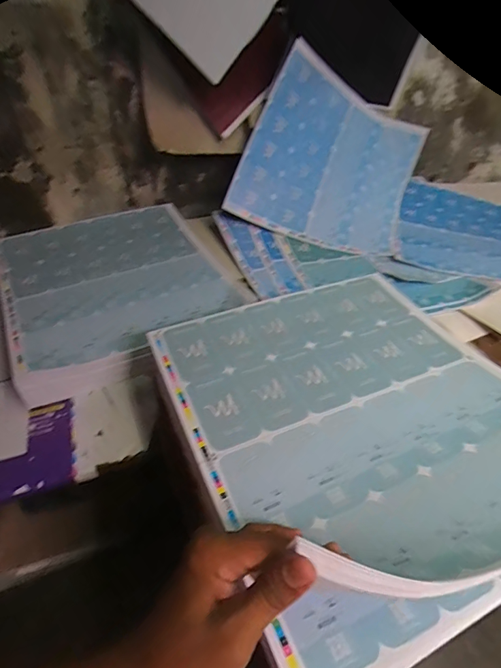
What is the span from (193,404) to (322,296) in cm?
25.5

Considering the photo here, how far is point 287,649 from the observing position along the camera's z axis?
0.272m

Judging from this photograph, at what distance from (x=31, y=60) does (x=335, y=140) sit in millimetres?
608

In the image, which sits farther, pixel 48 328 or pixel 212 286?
pixel 212 286

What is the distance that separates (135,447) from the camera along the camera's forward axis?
0.521 m

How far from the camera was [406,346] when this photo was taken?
501 millimetres

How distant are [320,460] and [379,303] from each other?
27.5 centimetres

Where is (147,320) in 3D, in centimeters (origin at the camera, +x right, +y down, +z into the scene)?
(-15.8, -2.1, 61.5)

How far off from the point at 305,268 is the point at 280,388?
45.5 centimetres

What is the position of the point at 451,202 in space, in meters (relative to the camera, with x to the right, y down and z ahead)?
(0.536, -0.351, 1.068)

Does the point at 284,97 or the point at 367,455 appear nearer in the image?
the point at 367,455

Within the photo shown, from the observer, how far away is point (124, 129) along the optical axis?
78.4 cm

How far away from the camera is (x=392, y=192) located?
939mm

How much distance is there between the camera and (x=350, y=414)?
42.0cm

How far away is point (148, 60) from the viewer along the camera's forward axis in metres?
0.720

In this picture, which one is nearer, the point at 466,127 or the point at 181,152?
the point at 181,152

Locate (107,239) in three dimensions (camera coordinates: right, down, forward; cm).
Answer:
(-27.8, -18.5, 78.1)

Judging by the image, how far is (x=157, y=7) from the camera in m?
0.597

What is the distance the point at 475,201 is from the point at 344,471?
1.030 meters

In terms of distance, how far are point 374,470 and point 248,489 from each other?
11.6cm

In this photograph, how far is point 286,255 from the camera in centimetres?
86.1

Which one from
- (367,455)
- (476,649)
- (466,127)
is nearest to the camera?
(367,455)

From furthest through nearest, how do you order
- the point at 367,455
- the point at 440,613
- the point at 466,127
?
the point at 466,127, the point at 367,455, the point at 440,613
